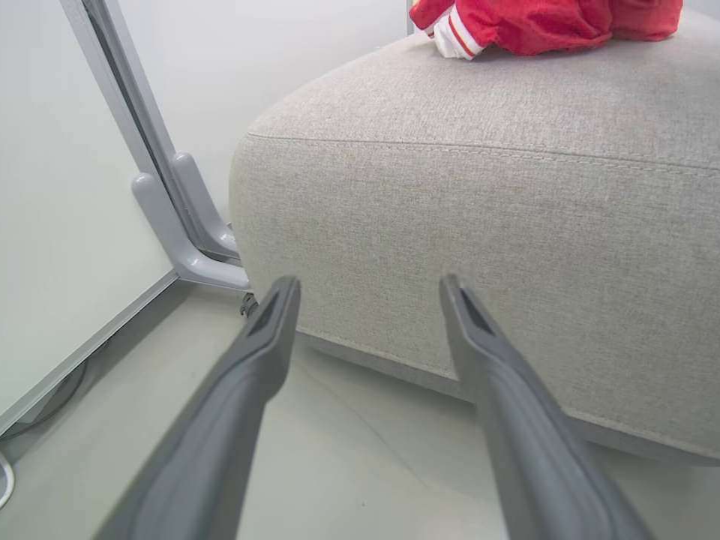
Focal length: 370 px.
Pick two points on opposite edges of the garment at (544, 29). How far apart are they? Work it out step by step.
True span: about 23.5 cm
Edges: (421, 29), (676, 29)
Span in pixels = 676 - 421 = 255 px
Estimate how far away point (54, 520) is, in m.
0.383
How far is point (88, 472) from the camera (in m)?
0.426
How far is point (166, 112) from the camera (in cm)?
55.5
